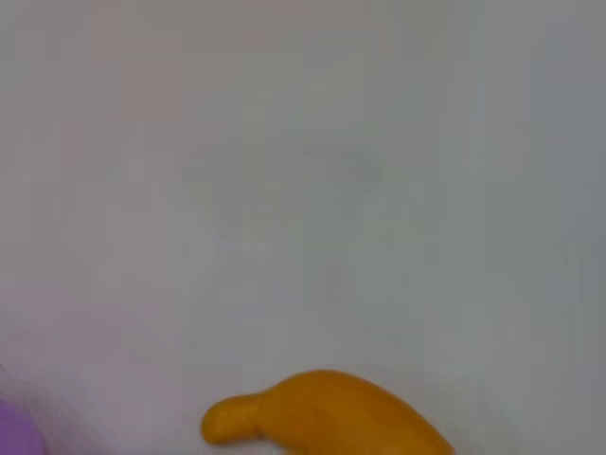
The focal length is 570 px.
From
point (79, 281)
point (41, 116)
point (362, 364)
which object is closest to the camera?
point (362, 364)

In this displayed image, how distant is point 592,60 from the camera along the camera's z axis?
316 millimetres

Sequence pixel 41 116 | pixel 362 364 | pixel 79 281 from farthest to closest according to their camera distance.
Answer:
1. pixel 41 116
2. pixel 79 281
3. pixel 362 364

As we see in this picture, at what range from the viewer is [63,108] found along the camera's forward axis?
35.1cm

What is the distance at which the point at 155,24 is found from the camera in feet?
1.261

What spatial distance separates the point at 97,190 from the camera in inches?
12.34

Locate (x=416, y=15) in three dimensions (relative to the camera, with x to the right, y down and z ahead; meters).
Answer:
(0.066, -0.133, 0.360)

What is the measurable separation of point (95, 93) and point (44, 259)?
11.6 cm

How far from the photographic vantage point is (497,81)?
319 millimetres

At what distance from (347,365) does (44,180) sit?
0.653 feet

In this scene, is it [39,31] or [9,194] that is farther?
[39,31]

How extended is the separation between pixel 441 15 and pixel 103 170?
0.728ft

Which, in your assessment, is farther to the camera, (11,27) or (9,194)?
(11,27)

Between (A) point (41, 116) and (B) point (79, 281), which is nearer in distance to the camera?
(B) point (79, 281)

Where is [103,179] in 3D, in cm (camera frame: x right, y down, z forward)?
(-11.3, -2.7, 31.7)

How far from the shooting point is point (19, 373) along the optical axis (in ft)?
0.854

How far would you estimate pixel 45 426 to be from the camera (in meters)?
0.245

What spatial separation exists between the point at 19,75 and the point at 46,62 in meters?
0.019

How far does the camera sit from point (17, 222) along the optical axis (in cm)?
30.4

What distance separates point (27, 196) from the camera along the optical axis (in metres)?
0.313

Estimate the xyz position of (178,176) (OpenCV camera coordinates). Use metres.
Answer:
(-0.071, -0.028, 0.311)

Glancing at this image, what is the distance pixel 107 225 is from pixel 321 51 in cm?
16.4

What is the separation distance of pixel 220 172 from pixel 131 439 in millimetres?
139
